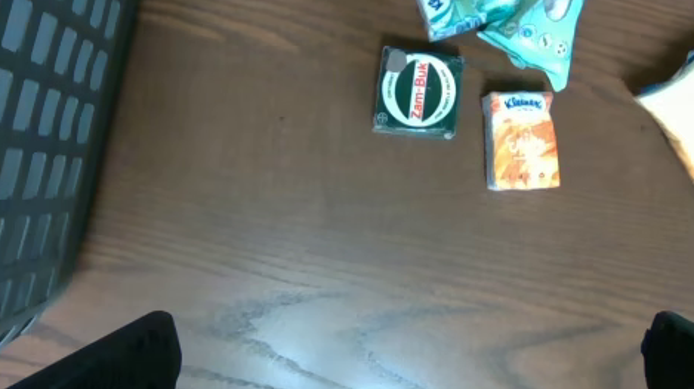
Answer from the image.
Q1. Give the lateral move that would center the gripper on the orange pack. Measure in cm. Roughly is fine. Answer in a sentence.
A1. The left-right offset of the orange pack with respect to the end effector is 8 centimeters right.

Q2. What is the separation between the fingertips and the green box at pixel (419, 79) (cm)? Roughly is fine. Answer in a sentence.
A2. From the fingertips, the distance to the green box comes to 29 centimeters.

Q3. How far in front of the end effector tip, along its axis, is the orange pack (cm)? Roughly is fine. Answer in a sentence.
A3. Along the tool axis, the orange pack sits beyond the tool tip by 26 centimeters.

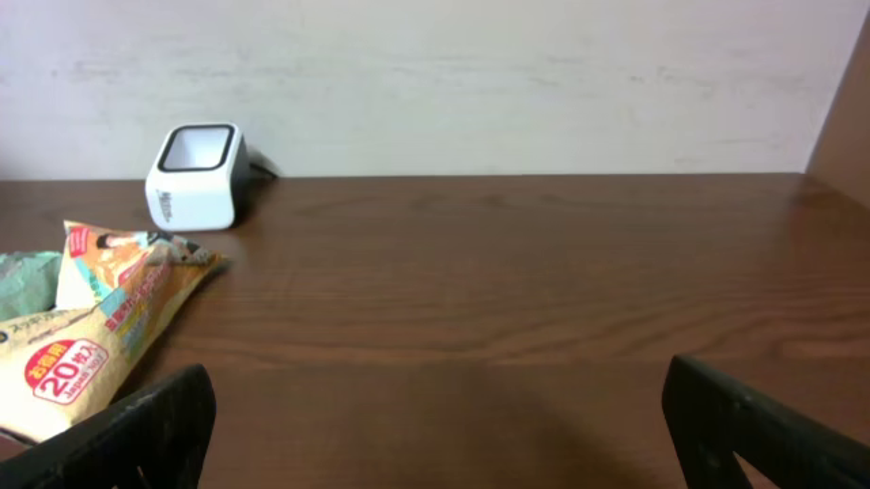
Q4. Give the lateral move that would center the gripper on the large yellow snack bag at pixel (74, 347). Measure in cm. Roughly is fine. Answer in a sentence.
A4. The left-right offset of the large yellow snack bag with respect to the end effector is 22 centimeters left.

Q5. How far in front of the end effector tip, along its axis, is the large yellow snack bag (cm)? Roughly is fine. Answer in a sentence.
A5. Along the tool axis, the large yellow snack bag sits beyond the tool tip by 14 centimeters.

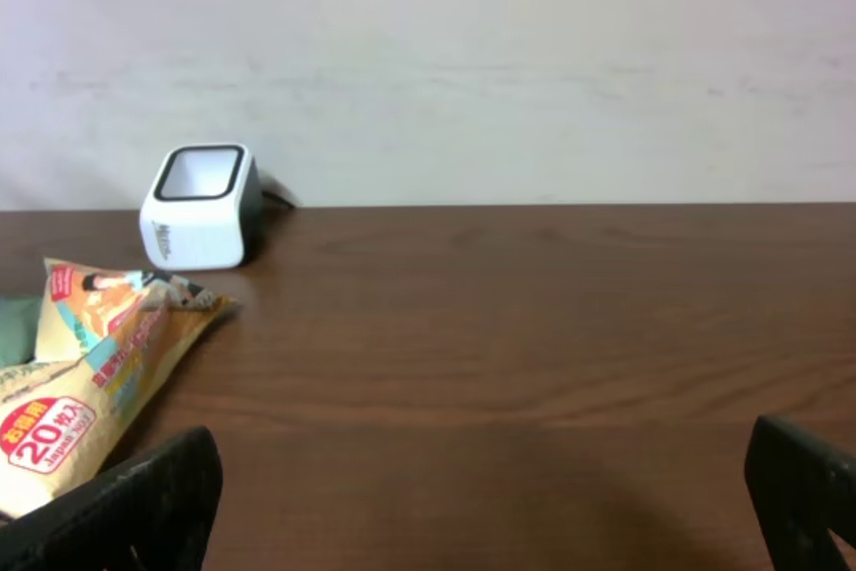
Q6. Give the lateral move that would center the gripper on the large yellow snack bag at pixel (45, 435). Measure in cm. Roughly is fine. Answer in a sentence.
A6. The left-right offset of the large yellow snack bag at pixel (45, 435) with respect to the end effector is 21 centimeters left.

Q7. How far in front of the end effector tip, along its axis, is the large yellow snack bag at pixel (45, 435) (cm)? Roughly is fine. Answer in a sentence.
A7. Along the tool axis, the large yellow snack bag at pixel (45, 435) sits beyond the tool tip by 13 centimeters.

